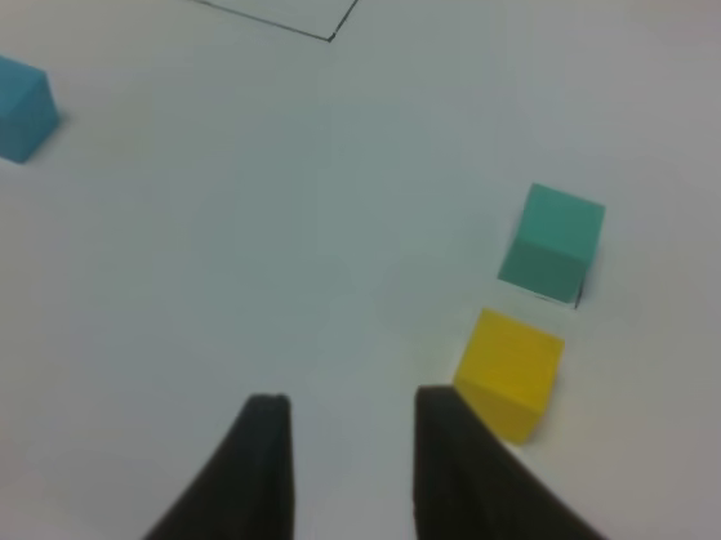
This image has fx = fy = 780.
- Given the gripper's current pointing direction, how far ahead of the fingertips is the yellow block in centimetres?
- 20.5cm.
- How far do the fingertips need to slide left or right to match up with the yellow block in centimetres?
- Right by 9.0cm.
